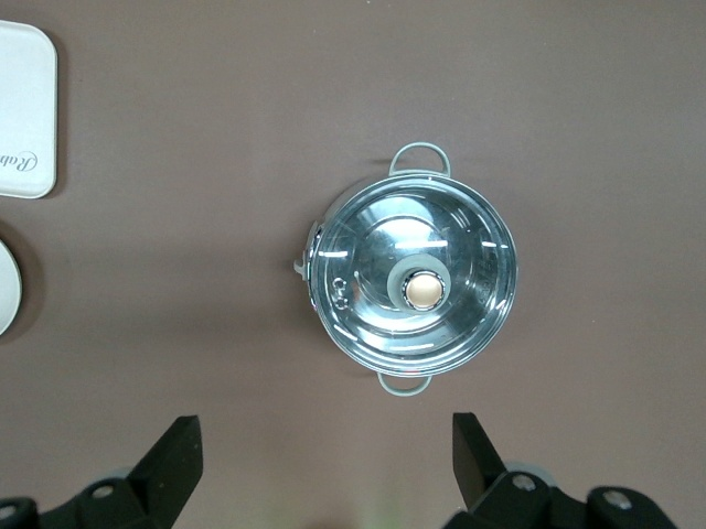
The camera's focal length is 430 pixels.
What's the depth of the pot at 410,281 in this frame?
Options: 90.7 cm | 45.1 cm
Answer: 45.1 cm
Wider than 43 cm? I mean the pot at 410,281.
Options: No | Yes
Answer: No
